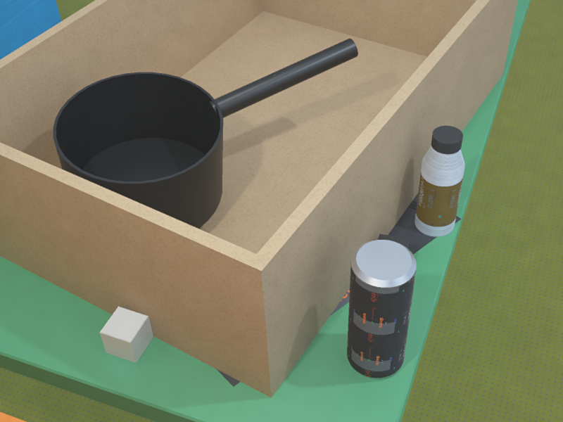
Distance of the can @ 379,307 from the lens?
24.0 inches.
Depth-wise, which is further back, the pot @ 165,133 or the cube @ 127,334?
The pot.
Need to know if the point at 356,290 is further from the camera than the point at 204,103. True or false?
False.
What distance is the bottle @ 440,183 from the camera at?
29.8 inches.
